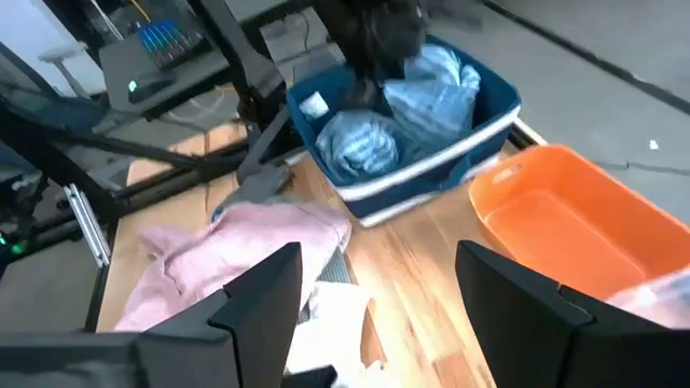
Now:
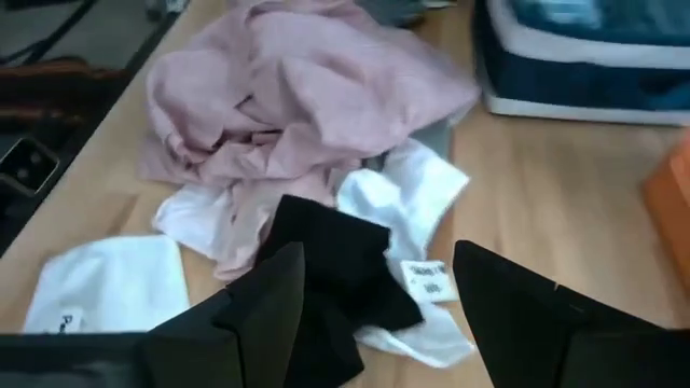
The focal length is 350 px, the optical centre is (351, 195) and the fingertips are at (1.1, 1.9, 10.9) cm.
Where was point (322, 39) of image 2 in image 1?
[221, 257]
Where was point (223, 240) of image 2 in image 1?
out of view
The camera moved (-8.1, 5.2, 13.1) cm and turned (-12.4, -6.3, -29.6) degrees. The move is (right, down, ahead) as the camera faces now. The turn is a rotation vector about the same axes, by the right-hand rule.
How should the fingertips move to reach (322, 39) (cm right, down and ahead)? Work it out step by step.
Same point in image 1: (221, 257)
Lens distortion: small
Without the rotation = (221, 257) rotated by (12.4, 6.3, 29.6) degrees = (267, 123)
Disparity in y = 123 - 39 = 84 px
Pixels from centre = 123 - 195 = -72 px
Depth = (focal length * move down - pixels from centre * move ahead) / disparity = (350 * 5.2 - (-72) * 13.1) / 84 = (1820 - (-943.2)) / 84 = 2763.2 / 84 = 32.9 cm
Right of the camera = (x - centre x) * depth / focal length = (322 - 351) * 32.9 / 350 = -2.7 cm
Down from the camera = (y - centre y) * depth / focal length = (39 - 195) * 32.9 / 350 = -14.7 cm
From the fingertips = (right, down, depth) - fingertips = (-2.7, -14.7, 32.9) - (1.1, 1.9, 10.9) = (-3.8, -16.6, 22.0) cm
Is that point where the fingertips would close? no
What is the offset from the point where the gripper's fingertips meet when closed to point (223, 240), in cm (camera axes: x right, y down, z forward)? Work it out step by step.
Same point in image 1: out of view, so can't triangulate
Depth by eye ~ 31.3 cm
Right of the camera = (x - centre x) * depth / focal length = (223 - 351) * 31.3 / 350 = -11.4 cm
Down from the camera = (y - centre y) * depth / focal length = (240 - 195) * 31.3 / 350 = 4.0 cm
From the fingertips = (right, down, depth) - fingertips = (-11.4, 4.0, 31.3) - (1.1, 1.9, 10.9) = (-12.5, 2.1, 20.4) cm
Is that point where the fingertips would close? no
